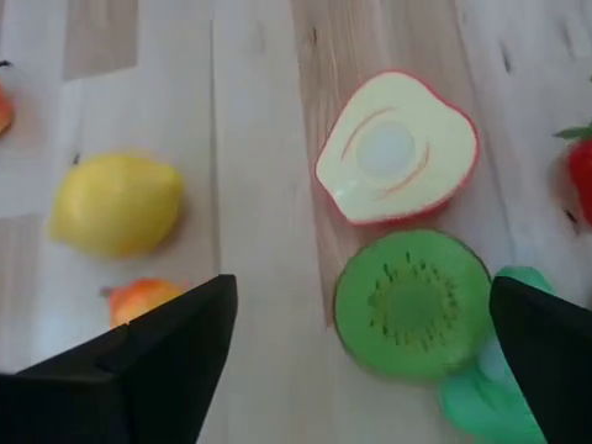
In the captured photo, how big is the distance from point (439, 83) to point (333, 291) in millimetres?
104

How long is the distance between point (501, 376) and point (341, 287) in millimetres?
57

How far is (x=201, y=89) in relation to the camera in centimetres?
20.6

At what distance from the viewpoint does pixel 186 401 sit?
80mm

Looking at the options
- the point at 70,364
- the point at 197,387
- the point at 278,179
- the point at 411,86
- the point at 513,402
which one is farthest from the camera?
the point at 278,179

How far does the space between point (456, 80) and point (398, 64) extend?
0.027m

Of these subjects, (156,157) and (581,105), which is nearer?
(581,105)

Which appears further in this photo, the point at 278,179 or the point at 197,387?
the point at 278,179

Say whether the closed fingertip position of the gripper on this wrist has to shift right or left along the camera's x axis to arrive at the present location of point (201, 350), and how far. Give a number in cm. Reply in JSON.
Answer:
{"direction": "left", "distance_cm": 3.9}

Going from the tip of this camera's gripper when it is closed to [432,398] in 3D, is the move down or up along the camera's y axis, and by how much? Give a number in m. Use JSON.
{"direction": "down", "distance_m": 0.047}

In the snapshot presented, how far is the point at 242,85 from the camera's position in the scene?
200 mm

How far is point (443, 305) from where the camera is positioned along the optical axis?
4.83 inches

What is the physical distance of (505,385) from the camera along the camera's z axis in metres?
0.118

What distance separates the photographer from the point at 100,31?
23.4 cm

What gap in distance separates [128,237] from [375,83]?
0.376ft

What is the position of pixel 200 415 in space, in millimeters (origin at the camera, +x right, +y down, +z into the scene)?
(-20, 41, 87)

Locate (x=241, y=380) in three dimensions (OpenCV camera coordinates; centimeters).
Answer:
(-2.2, 6.4, 16.4)

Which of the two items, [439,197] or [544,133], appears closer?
[439,197]

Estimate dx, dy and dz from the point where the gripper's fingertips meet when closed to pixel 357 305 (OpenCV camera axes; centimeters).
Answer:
(0.1, 0.8, 2.1)

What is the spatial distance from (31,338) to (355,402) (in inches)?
5.97

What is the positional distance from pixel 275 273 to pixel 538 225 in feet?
0.353

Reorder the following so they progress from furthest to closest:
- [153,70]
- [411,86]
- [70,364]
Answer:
[153,70] > [411,86] > [70,364]

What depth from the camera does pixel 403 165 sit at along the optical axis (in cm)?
14.0

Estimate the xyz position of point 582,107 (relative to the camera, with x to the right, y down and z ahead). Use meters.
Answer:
(0.119, -0.047, 0.156)

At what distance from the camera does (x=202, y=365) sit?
88mm

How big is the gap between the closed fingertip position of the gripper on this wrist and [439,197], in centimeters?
4.8

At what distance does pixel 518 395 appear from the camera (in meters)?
0.115
